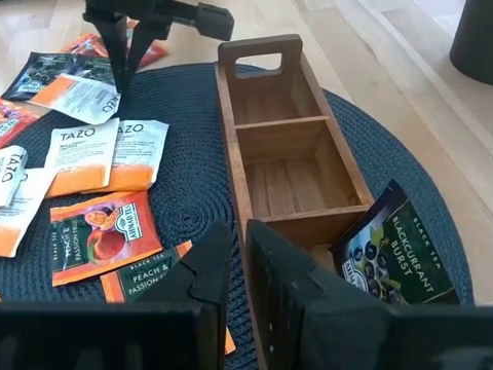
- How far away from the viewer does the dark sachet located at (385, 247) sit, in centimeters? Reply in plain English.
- From the lens, the dark sachet located at (385, 247) is about 16 centimeters away.
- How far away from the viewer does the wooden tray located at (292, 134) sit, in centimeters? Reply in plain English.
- From the lens, the wooden tray located at (292, 134) is about 25 centimeters away.
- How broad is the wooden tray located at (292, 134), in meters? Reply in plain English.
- The wooden tray located at (292, 134) is approximately 0.08 meters in width.
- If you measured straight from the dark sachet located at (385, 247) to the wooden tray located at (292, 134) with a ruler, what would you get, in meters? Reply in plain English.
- A string stretched from the dark sachet located at (385, 247) to the wooden tray located at (292, 134) would measure 0.11 meters.
